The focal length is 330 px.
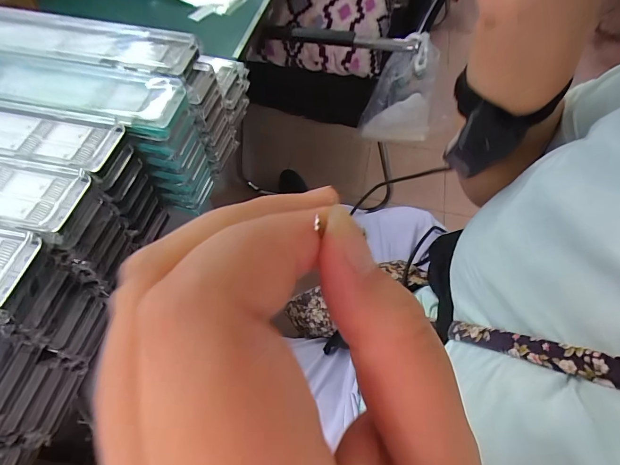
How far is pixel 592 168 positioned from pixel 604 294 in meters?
0.069

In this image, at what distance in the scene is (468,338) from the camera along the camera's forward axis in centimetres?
23.7

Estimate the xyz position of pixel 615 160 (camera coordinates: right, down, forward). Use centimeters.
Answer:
(15.6, -3.7, 17.0)

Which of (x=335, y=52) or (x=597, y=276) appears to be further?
(x=335, y=52)

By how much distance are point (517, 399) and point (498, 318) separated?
0.060 m

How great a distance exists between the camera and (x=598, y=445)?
12.2 cm

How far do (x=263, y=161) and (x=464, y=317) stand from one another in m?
0.892

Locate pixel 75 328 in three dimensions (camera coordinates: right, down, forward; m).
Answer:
(-0.210, 0.086, 0.298)

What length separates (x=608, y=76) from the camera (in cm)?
24.5

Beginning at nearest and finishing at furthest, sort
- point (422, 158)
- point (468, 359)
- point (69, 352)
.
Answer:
point (468, 359), point (69, 352), point (422, 158)

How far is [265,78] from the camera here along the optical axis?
26.23 inches

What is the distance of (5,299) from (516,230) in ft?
1.100

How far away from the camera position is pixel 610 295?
0.150 meters

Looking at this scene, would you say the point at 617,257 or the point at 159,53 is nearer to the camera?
the point at 617,257

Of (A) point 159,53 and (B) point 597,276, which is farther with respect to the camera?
(A) point 159,53

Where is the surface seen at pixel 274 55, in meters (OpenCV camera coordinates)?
(-0.076, -0.378, 0.711)

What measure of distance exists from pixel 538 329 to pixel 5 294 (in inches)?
13.16

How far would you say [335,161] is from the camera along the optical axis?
3.548 ft

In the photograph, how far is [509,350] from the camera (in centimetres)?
19.3

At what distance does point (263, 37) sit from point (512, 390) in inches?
27.53

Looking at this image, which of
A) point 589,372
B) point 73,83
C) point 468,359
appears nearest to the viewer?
point 589,372

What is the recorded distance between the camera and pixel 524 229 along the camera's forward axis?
0.195 m

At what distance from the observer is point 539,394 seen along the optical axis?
0.156 metres
